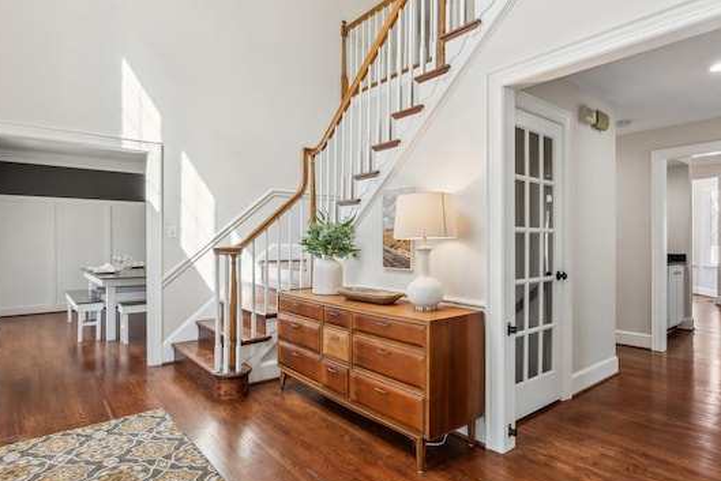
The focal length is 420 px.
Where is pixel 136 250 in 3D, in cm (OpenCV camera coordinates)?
(-412, 18, 810)

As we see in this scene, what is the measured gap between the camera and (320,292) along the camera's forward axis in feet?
10.9

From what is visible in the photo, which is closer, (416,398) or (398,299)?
(416,398)

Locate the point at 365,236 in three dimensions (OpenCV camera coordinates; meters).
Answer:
(0.05, -0.03, 3.46)

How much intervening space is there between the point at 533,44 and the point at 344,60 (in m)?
3.82

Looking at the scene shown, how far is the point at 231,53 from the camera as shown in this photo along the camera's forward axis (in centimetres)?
483

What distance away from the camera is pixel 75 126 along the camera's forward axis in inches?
157

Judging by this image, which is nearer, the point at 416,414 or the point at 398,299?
the point at 416,414

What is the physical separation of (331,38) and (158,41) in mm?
2159

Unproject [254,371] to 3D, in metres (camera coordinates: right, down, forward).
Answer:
(-0.92, 1.14, 3.72)

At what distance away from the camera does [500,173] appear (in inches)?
95.5

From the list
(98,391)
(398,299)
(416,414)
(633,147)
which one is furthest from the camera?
(633,147)

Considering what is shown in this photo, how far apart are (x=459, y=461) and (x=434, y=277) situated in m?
1.10

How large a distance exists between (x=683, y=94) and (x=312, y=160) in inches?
133

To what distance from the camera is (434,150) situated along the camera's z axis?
2.85m

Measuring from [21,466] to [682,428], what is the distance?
3.96m

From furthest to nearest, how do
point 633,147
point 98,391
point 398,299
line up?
point 633,147 → point 98,391 → point 398,299

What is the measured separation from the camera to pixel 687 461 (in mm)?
2261

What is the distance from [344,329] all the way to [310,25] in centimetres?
424

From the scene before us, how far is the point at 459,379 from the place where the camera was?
2.34 meters

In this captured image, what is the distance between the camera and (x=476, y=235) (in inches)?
101

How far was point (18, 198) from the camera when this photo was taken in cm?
711

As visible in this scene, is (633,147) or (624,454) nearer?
(624,454)
